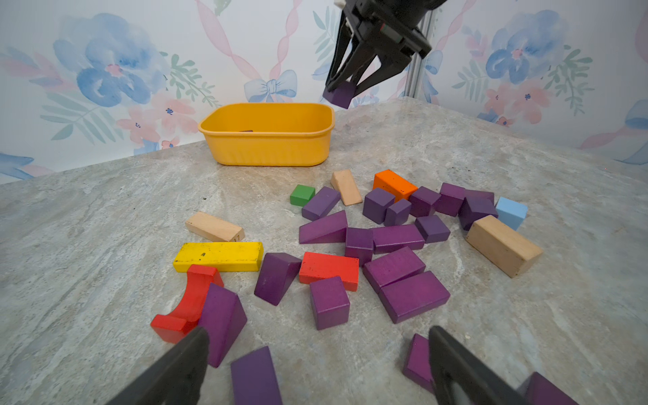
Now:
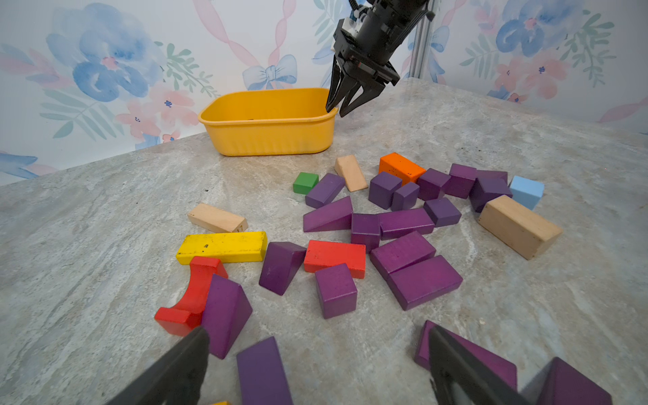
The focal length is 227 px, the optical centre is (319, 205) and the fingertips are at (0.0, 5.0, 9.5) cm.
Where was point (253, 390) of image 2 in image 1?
[246, 399]
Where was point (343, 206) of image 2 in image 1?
[338, 220]
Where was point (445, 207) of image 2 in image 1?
[435, 224]
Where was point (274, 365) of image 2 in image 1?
[268, 374]
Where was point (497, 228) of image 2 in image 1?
[484, 246]
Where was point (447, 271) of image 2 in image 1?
[435, 286]
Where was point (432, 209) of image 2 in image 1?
[422, 225]
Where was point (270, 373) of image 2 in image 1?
[263, 382]
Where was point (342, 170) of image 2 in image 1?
[338, 184]
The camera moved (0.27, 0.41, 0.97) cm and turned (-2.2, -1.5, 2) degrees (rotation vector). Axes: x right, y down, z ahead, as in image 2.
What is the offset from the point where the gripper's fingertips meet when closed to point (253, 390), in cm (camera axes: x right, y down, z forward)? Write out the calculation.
Match in image 1: (246, 399)
Lens distortion: small
Without the rotation = (246, 399) rotated by (2.2, 1.5, -2) degrees = (261, 385)
Disparity in x = 261 − 253 = 8 px, too small to triangulate
Depth ≈ 15.0 cm
Right of the camera ≈ -4.4 cm
Down from the camera ≈ 11.5 cm
From the fingertips = (right, down, depth) − fingertips = (-4.4, 11.5, 15.0) − (0.0, 5.0, 9.5) = (-4.4, 6.5, 5.5) cm
Would the fingertips close on that exact spot? no
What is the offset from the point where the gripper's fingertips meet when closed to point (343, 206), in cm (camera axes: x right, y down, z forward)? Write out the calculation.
Match in image 1: (338, 220)
Lens distortion: small
Without the rotation = (338, 220) rotated by (2.2, 1.5, -2) degrees = (344, 211)
Disparity in y = 211 − 206 = 5 px, too small to triangulate
Depth ≈ 26.7 cm
Right of the camera = (x − centre x) × depth / focal length = (343 − 319) × 26.7 / 227 = 2.8 cm
Down from the camera = (y − centre y) × depth / focal length = (206 − 205) × 26.7 / 227 = 0.1 cm
From the fingertips = (right, down, depth) − fingertips = (2.8, 0.1, 26.7) − (0.0, 5.0, 9.5) = (2.8, -4.9, 17.2) cm
Would the fingertips close on that exact spot? no
